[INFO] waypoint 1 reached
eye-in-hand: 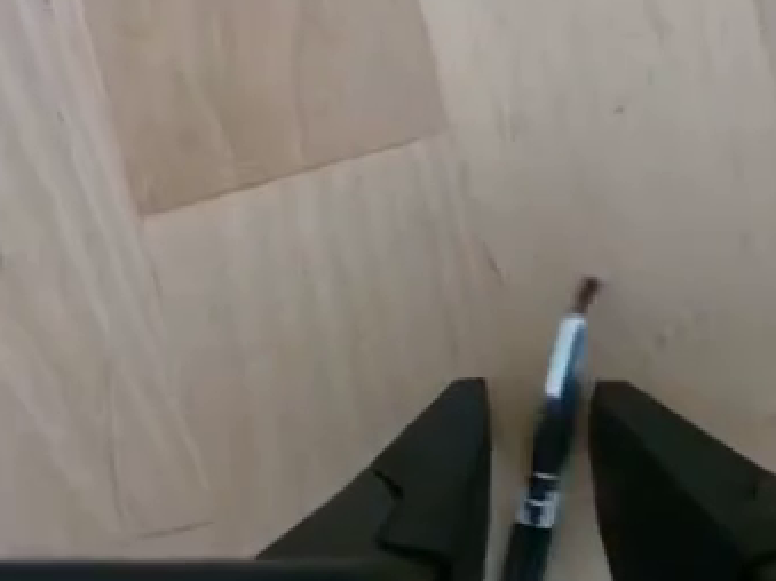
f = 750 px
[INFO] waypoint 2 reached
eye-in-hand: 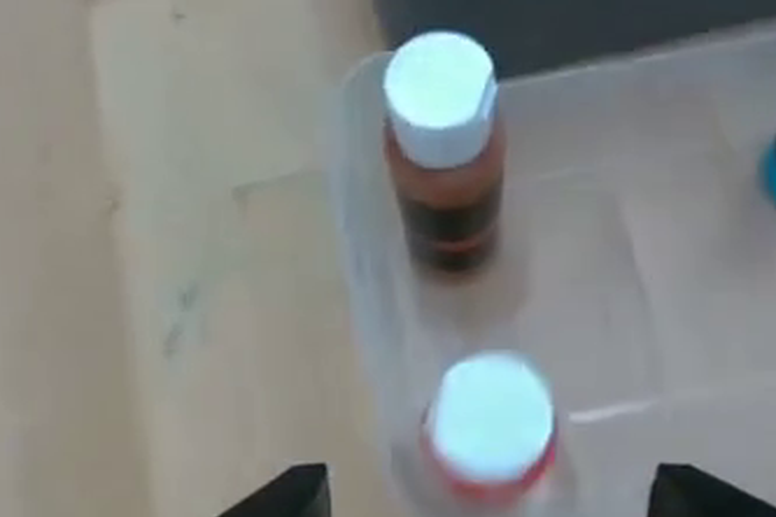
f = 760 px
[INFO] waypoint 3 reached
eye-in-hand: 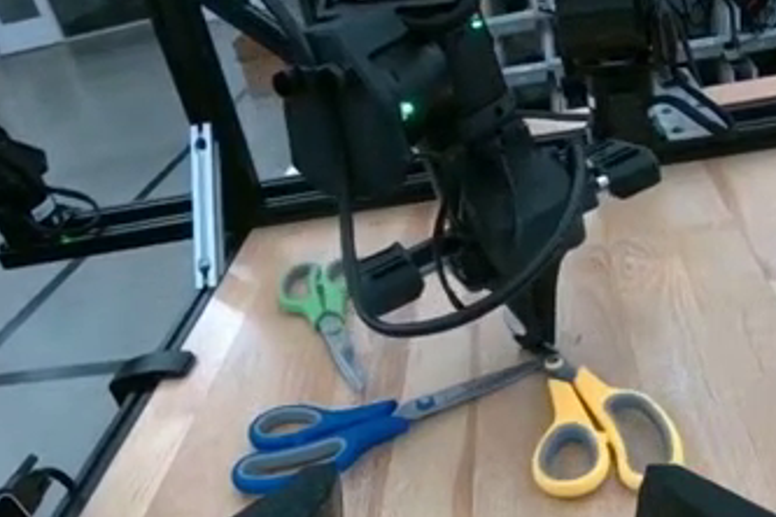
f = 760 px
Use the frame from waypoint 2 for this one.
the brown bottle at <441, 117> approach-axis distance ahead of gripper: 8 centimeters.
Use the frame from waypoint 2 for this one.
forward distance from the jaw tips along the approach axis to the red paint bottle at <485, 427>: 4 centimeters.
